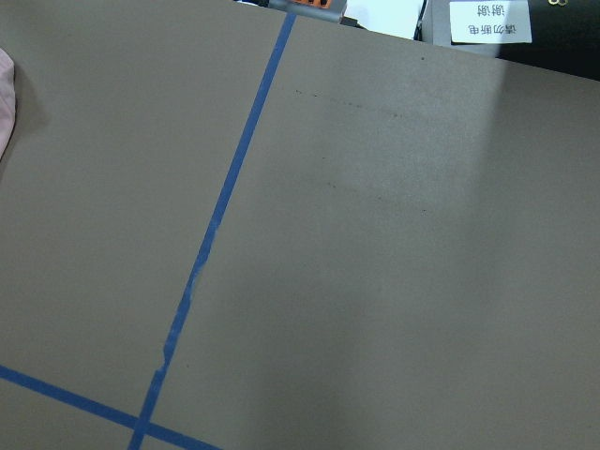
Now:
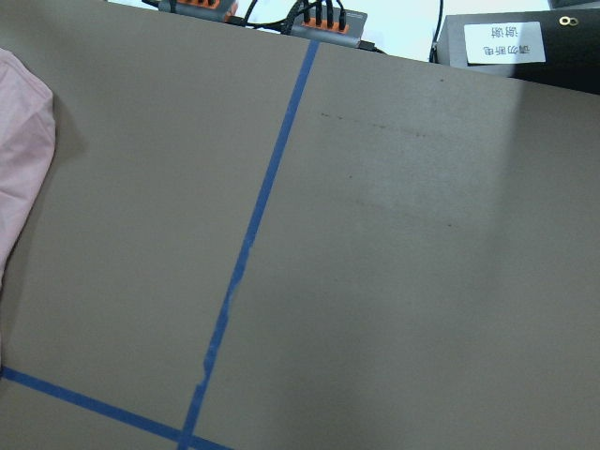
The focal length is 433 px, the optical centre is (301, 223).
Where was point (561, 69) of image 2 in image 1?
[547, 50]
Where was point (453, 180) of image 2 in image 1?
[430, 163]
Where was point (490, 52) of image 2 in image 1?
[476, 30]
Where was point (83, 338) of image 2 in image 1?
[40, 321]
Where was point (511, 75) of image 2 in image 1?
[496, 55]
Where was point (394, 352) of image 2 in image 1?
[361, 341]
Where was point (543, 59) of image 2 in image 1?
[529, 40]
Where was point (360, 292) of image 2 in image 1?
[329, 277]
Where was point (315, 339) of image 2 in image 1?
[281, 326]
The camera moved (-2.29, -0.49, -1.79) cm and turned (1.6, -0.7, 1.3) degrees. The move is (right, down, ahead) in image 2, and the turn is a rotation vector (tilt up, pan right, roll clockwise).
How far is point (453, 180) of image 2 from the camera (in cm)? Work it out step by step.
In image 1: (430, 163)
Lens distortion: small
Corrected for the turn = (430, 163) rotated by (-1.6, 0.7, -1.3) degrees = (434, 172)
Disparity in x = 434 − 453 = -19 px
Pixels from centre = 434 − 301 = 133 px
Depth = (focal length × move right − pixels from centre × move ahead) / disparity = (433 × (-2.29) − 133 × (-1.79)) / (-19) = (-991.57 − (-238.07)) / (-19) = -753.5 / (-19) = 39.7 cm
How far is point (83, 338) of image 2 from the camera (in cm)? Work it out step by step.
In image 1: (40, 321)
Lens distortion: small
Corrected for the turn = (40, 321) rotated by (-1.6, 0.7, -1.3) degrees = (48, 339)
Disparity in x = 48 − 83 = -35 px
Pixels from centre = 48 − 301 = -253 px
Depth = (focal length × move right − pixels from centre × move ahead) / disparity = (433 × (-2.29) − (-253) × (-1.79)) / (-35) = (-991.57 − 452.87) / (-35) = -1444.44 / (-35) = 41.3 cm
